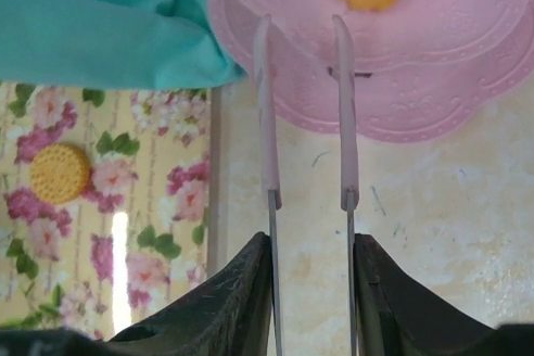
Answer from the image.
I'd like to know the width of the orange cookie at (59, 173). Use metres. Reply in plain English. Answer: In reality, the orange cookie at (59, 173) is 0.050 m wide.
